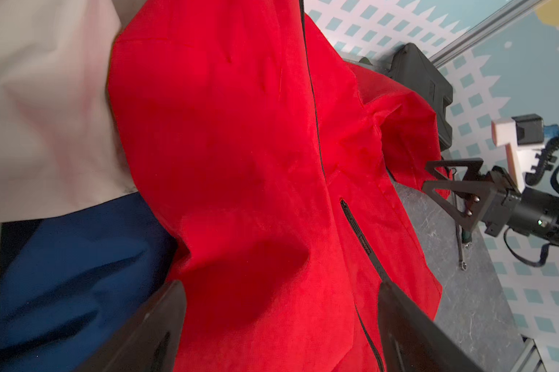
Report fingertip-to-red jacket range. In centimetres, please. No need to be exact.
It's 12 centimeters.
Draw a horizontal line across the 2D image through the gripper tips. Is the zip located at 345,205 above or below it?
In the 2D image, the zip located at 345,205 is above the gripper tips.
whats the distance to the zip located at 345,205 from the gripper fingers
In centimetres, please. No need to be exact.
That's about 35 centimeters.
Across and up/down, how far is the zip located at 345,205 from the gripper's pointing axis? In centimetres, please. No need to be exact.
Move 11 centimeters right and 17 centimeters down.
